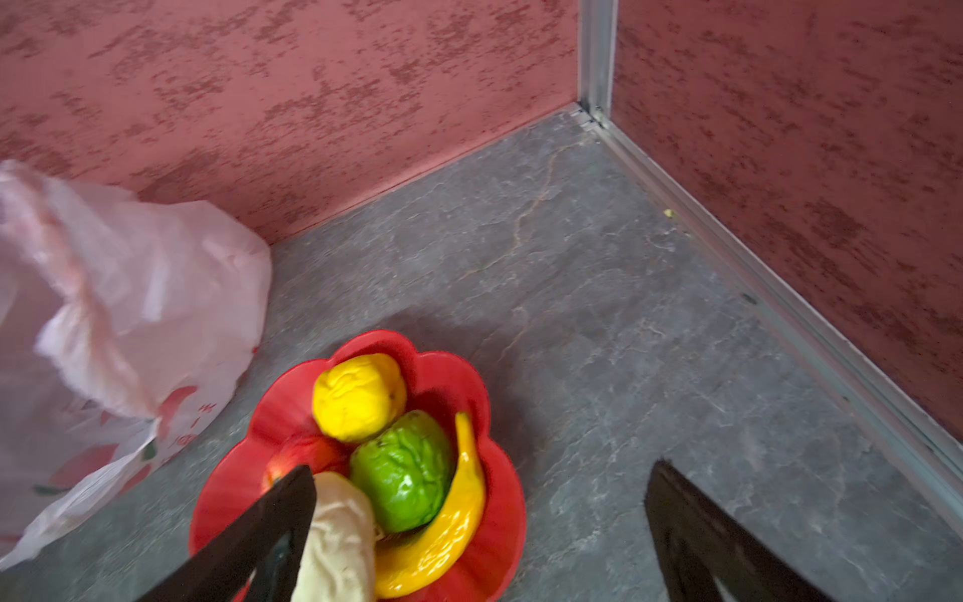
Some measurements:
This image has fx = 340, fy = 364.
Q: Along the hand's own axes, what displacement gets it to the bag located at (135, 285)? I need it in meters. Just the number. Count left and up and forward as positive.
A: 0.255, -0.023, 0.172
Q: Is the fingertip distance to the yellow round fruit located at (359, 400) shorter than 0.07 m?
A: no
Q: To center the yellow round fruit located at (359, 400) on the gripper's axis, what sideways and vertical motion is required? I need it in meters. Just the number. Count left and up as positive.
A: 0.084, -0.093
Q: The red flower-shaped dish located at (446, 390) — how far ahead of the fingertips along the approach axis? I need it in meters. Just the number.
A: 0.158
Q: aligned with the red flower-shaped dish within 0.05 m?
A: no
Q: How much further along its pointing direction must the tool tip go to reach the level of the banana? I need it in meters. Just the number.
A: 0.064
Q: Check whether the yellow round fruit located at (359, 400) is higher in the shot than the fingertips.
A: yes
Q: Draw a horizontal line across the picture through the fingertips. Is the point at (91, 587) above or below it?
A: below
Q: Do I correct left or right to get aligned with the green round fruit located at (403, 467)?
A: left
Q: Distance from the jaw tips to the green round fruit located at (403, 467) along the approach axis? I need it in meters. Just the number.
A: 0.091
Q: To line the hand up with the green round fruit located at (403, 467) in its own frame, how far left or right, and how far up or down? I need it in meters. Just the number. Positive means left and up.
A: 0.046, -0.111
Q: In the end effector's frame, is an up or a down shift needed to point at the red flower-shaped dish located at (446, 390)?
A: down
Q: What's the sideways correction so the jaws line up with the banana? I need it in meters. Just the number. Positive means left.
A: 0.039
